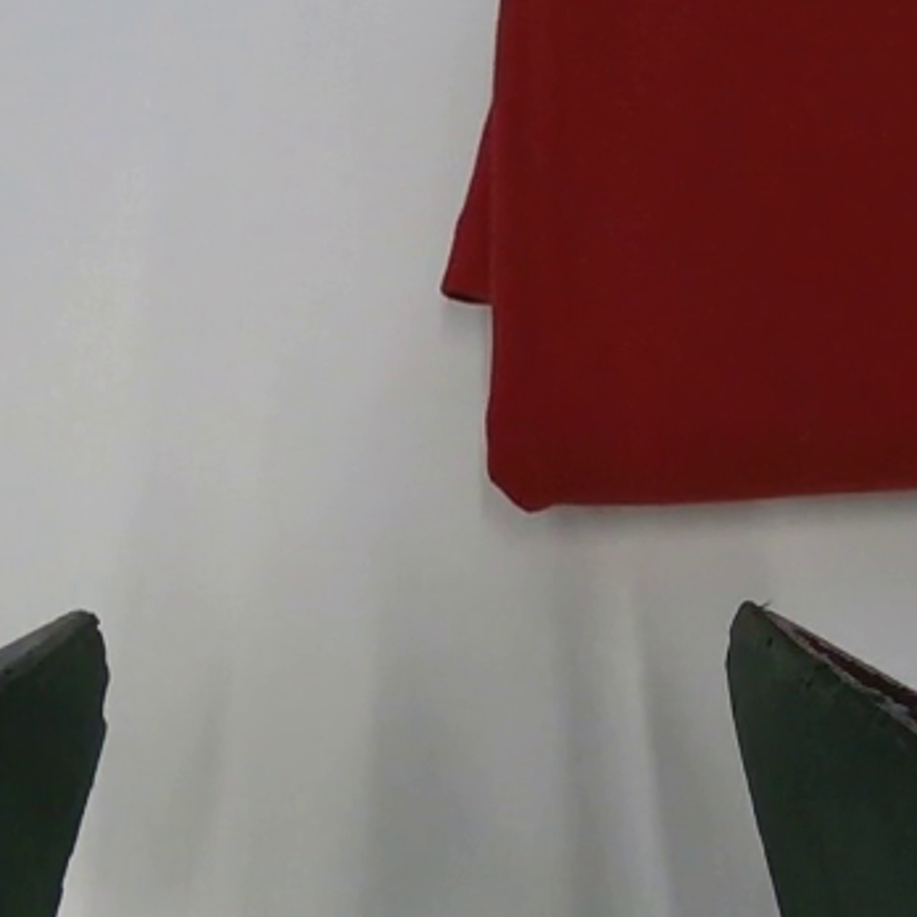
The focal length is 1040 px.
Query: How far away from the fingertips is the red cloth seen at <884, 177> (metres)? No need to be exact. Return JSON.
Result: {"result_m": 0.15}
